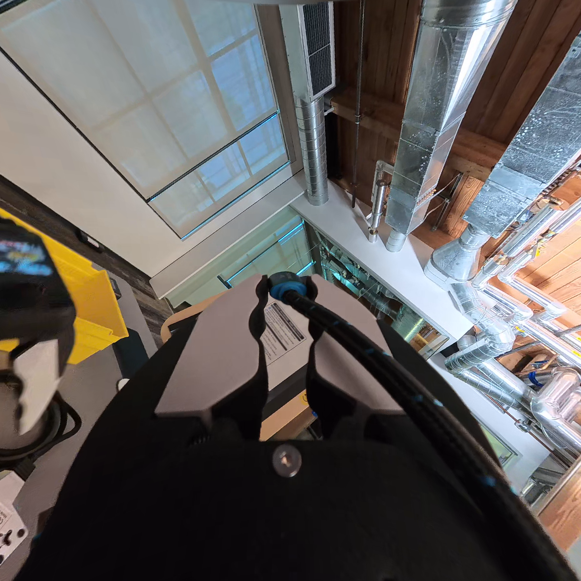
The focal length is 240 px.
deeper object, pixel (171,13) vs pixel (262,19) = pixel (262,19)
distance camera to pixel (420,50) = 144 centimeters
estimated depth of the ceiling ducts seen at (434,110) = 161 centimeters
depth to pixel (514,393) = 278 centimeters
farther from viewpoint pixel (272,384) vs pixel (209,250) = pixel (209,250)
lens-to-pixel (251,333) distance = 9 centimeters
